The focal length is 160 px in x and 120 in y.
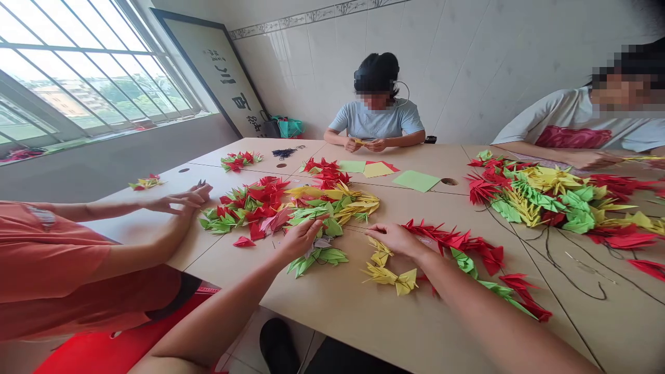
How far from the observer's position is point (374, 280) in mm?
316

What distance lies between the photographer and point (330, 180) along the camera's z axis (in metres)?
0.57

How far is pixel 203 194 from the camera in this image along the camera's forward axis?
60.9 centimetres

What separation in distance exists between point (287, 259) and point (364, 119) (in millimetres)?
998

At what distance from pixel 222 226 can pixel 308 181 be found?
1.103 ft

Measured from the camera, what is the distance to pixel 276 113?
2095 millimetres

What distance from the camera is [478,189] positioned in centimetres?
50.3

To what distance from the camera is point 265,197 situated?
0.56m

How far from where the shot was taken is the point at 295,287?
0.33 metres

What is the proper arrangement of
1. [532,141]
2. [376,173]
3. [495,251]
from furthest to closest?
1. [532,141]
2. [376,173]
3. [495,251]

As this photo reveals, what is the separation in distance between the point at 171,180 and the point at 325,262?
0.97 metres

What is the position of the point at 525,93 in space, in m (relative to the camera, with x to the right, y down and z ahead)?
(1.660, -1.048, 1.364)

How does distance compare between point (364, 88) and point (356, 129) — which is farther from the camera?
point (356, 129)

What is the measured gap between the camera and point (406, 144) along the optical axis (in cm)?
84.3

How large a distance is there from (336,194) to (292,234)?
230 mm

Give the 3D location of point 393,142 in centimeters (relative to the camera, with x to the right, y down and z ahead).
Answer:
(32.4, -29.2, 79.5)

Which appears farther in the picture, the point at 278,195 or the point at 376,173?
the point at 376,173

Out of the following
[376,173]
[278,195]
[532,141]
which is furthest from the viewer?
[532,141]

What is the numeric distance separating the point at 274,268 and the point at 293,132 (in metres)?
2.10

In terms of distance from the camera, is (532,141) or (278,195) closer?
(278,195)

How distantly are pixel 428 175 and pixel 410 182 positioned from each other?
107 millimetres

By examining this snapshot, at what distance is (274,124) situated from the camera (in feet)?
6.78

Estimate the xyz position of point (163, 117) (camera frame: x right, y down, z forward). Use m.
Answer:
(-1.439, -0.812, 1.431)
